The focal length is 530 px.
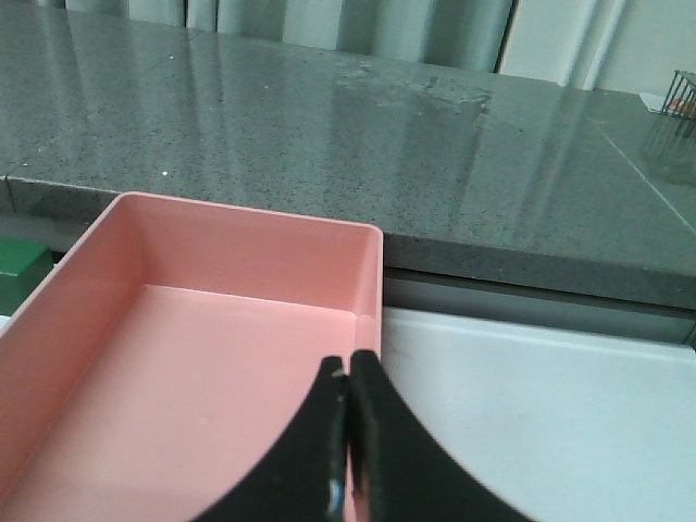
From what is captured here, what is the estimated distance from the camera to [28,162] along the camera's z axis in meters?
0.515

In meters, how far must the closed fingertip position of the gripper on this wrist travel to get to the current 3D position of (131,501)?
0.303

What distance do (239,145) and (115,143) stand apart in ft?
0.426

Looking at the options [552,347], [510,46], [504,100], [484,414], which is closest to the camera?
[484,414]

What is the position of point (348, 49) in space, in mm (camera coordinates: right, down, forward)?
(8, -385, 1042)

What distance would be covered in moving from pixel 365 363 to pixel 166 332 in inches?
16.08

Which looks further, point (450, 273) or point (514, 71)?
point (514, 71)

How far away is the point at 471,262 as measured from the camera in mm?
513

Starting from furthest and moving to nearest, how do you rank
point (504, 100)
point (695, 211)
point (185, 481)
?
point (504, 100), point (695, 211), point (185, 481)

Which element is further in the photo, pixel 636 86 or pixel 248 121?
pixel 636 86

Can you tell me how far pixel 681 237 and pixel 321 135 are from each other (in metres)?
0.416

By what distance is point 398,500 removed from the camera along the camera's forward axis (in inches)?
2.51

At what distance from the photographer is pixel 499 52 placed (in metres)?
1.023

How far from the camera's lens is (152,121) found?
63.4 centimetres

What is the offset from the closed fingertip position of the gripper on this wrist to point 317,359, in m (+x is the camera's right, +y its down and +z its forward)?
(-0.027, 0.067, 0.359)

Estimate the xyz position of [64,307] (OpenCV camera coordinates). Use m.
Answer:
(-0.203, 0.043, 0.393)

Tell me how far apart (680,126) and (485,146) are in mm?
423

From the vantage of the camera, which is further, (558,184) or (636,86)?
(636,86)

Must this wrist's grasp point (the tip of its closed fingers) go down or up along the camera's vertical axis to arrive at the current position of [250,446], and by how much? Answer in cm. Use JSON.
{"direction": "down", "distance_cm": 11.3}

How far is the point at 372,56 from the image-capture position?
1.054 meters

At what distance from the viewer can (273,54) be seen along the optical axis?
3.089ft

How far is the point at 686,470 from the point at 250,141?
526 millimetres

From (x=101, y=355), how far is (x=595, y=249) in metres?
0.459

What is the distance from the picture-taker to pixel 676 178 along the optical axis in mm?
703

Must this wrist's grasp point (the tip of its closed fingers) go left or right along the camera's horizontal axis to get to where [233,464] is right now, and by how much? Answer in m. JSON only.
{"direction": "left", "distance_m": 0.081}

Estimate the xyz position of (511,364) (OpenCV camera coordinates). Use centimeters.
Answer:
(15.8, 11.0, 51.0)

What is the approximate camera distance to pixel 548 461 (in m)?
0.425
